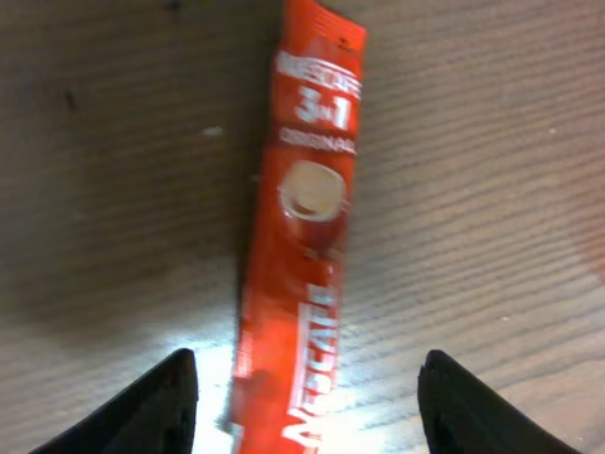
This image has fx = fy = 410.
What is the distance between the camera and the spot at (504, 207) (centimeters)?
14.4 cm

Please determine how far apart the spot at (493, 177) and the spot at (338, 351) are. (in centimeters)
8.0 cm

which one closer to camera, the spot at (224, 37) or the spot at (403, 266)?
the spot at (224, 37)

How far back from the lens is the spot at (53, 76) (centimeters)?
10.9 cm

